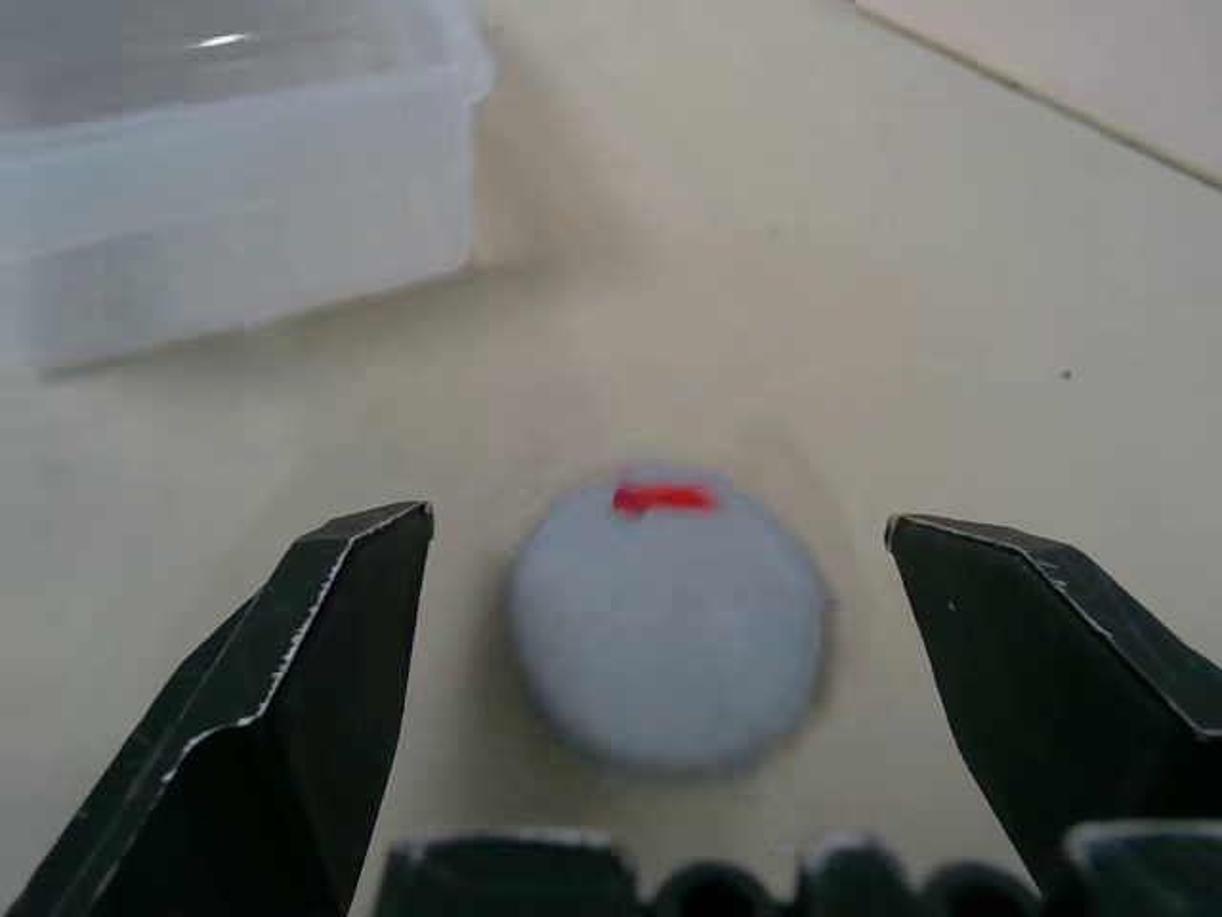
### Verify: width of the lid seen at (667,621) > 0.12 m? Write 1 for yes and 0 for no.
0

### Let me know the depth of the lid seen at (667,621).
roughly 11.6 cm

